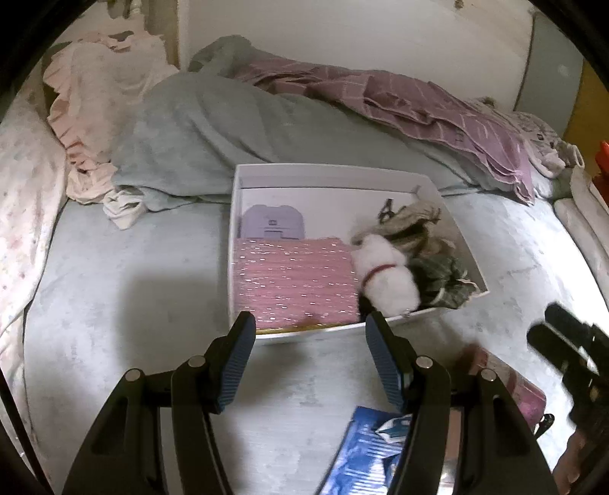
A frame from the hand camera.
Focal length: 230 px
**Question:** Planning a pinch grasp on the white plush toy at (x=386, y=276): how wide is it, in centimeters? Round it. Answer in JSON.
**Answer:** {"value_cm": 4}

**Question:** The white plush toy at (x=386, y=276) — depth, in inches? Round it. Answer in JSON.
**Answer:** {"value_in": 7}

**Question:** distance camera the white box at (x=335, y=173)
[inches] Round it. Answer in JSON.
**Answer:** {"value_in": 11}

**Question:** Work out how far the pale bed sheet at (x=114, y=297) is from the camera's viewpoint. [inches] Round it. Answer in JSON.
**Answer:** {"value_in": 8}

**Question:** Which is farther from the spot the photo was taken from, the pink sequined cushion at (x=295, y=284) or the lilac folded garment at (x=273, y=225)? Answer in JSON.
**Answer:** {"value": "lilac folded garment"}

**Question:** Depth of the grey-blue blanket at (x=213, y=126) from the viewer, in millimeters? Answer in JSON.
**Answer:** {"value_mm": 231}

